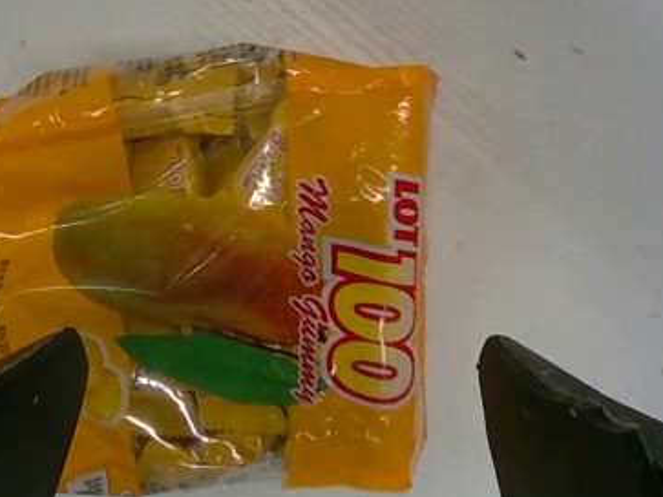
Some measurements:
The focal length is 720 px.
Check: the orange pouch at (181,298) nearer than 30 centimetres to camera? Yes.
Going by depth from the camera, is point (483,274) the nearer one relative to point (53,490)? No.
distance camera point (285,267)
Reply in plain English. The depth is 19.9 centimetres.
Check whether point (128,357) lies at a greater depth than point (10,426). Yes.
